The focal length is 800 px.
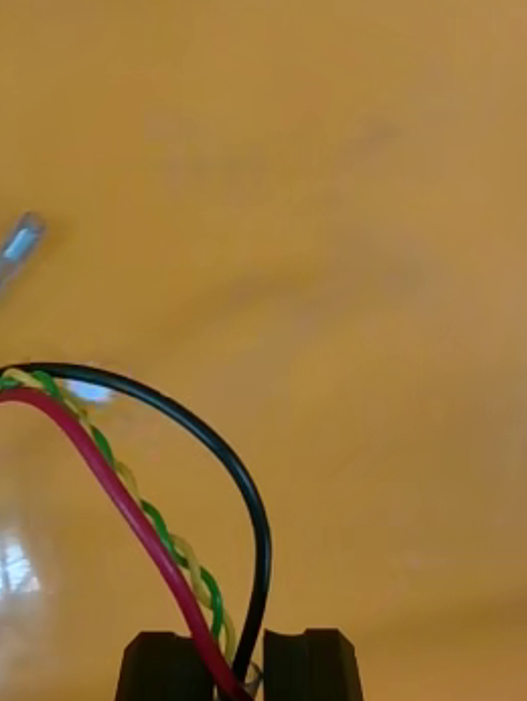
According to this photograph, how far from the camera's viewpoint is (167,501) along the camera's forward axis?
176 mm

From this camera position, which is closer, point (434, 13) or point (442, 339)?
point (434, 13)

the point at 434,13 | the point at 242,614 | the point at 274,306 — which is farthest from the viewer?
the point at 242,614

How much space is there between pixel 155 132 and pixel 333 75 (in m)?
0.034

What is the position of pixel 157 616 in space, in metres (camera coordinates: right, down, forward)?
(-0.024, 0.060, 0.188)

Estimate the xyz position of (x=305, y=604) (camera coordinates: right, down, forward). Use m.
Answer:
(0.009, 0.058, 0.192)

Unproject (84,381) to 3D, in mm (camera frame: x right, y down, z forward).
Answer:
(-35, 6, 158)

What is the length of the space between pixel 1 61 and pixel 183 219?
4.3 cm

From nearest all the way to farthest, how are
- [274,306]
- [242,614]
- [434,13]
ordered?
[434,13], [274,306], [242,614]

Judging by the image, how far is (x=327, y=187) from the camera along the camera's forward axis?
0.151 metres

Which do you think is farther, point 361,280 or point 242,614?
point 242,614

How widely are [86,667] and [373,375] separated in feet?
0.317

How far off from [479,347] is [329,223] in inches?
1.69

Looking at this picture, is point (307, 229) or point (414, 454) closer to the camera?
point (307, 229)

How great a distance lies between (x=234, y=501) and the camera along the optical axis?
17.8 cm

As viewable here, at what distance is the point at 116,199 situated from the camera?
0.483 ft

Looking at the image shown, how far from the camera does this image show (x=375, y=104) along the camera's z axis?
145mm

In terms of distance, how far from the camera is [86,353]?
0.522 ft

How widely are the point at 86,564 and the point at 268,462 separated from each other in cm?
4.6

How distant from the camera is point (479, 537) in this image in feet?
0.624

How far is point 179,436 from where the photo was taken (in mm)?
170

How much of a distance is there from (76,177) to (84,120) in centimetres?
1.1

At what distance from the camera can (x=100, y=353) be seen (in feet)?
0.523
